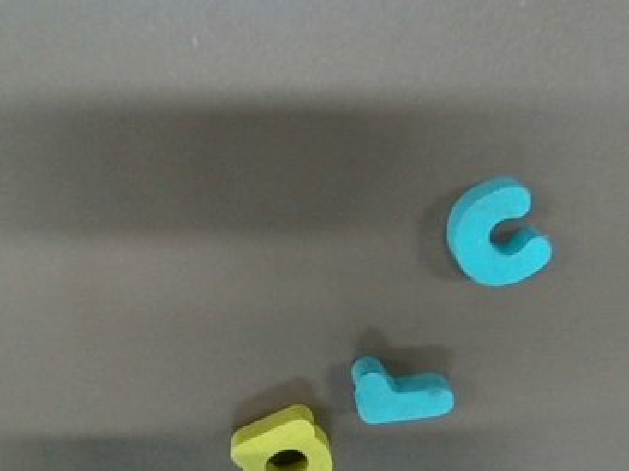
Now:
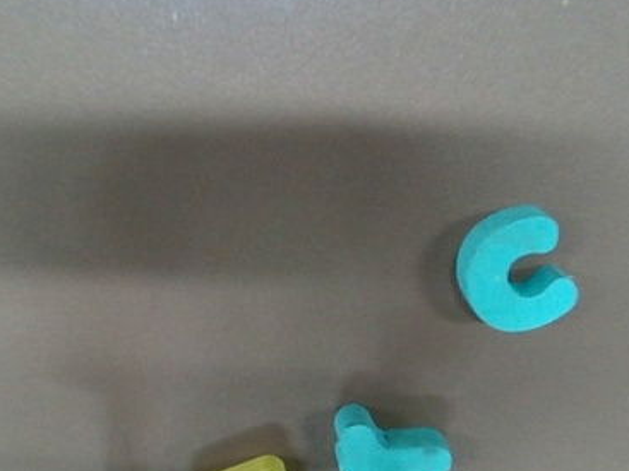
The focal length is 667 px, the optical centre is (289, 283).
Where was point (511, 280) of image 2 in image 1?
[493, 241]
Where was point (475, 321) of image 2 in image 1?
[465, 278]
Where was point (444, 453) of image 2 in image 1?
[447, 393]
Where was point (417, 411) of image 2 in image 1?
[422, 359]
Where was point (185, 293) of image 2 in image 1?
[218, 270]
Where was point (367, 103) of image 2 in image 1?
[360, 100]
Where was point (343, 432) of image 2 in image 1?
[359, 380]
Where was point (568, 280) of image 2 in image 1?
[542, 238]
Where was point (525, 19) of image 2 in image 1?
[489, 19]
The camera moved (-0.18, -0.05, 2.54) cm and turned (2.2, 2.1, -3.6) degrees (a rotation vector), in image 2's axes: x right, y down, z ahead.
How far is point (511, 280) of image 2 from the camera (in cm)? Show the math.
In image 1: (493, 241)
Lens distortion: small
Without the rotation = (493, 241) rotated by (-2.2, -2.1, 3.6) degrees = (468, 279)
Shift in x = 468 − 511 = -43 px
Pixels from centre = 468 − 289 = 179 px
Depth = (focal length × move right − pixels from centre × move ahead) ÷ shift = (667 × (-0.18) − 179 × 2.54) ÷ (-43) = (-120.06 − 454.66) ÷ (-43) = -574.72 ÷ (-43) = 13.4 cm
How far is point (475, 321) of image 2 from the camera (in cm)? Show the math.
In image 1: (465, 278)
Lens distortion: small
Without the rotation = (465, 278) rotated by (-2.2, -2.1, 3.6) degrees = (438, 314)
Shift in x = 438 − 475 = -37 px
Pixels from centre = 438 − 289 = 149 px
Depth = (focal length × move right − pixels from centre × move ahead) ÷ shift = (667 × (-0.18) − 149 × 2.54) ÷ (-37) = (-120.06 − 378.46) ÷ (-37) = -498.52 ÷ (-37) = 13.5 cm
